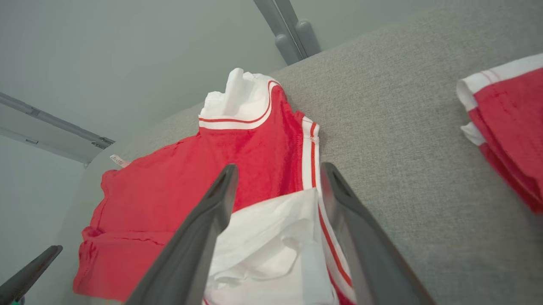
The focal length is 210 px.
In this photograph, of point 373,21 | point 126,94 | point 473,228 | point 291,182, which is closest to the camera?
point 473,228

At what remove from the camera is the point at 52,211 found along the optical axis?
28.41 inches

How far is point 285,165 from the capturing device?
0.20 metres

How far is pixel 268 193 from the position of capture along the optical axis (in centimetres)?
19.9

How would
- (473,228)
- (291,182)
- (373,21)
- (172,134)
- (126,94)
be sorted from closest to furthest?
(473,228) → (291,182) → (172,134) → (373,21) → (126,94)

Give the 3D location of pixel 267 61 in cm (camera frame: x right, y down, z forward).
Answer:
(-1.1, -25.6, 58.8)

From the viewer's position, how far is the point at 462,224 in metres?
0.13

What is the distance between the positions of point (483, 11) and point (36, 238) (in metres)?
1.17

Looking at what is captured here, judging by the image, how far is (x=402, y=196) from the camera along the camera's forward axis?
0.507 feet

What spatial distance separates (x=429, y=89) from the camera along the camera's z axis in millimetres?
180

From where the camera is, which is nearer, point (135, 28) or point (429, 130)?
point (429, 130)

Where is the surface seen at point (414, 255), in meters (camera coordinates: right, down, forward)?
(0.095, 0.069, 0.137)

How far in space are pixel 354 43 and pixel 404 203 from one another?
19.4cm

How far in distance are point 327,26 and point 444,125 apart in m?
0.44

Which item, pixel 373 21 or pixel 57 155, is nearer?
pixel 373 21

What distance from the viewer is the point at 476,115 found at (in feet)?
0.44

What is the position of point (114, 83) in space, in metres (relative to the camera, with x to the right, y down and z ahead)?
(-0.486, -0.214, 0.634)

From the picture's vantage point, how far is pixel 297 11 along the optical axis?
0.47 metres

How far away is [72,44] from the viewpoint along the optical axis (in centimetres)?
51.4

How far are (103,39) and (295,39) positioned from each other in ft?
1.60

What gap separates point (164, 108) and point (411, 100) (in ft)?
2.51

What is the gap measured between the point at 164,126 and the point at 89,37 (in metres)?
0.36

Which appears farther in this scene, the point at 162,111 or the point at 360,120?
the point at 162,111
